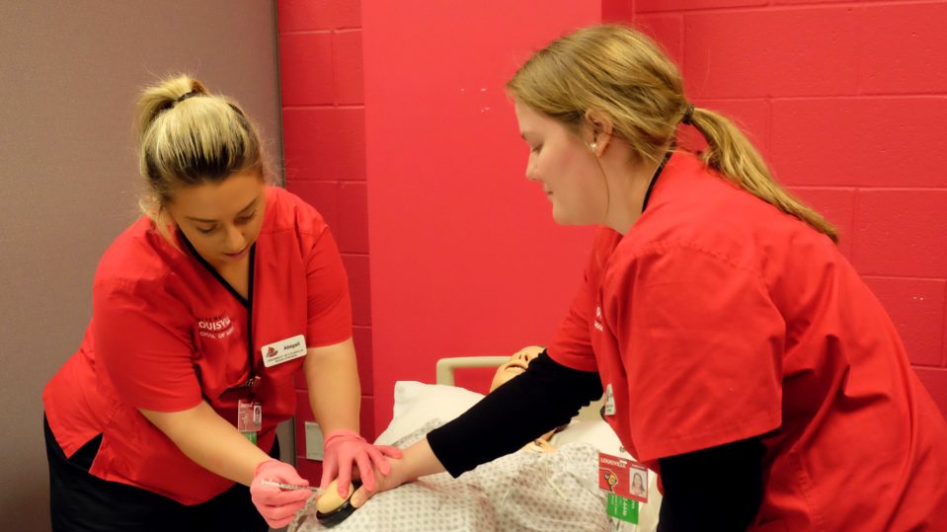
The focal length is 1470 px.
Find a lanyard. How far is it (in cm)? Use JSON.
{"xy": [244, 302], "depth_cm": 219.7}
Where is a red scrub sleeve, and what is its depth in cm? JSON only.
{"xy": [696, 350], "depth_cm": 158.9}
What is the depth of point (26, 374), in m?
2.429
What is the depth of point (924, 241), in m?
2.625
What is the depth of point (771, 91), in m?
2.658
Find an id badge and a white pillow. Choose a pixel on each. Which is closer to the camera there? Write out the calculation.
Id badge: pixel (622, 487), depth ≈ 199.7 cm
White pillow: pixel (424, 407), depth ≈ 251.2 cm
Comparison: 199.7 < 251.2
Closer to the camera: id badge
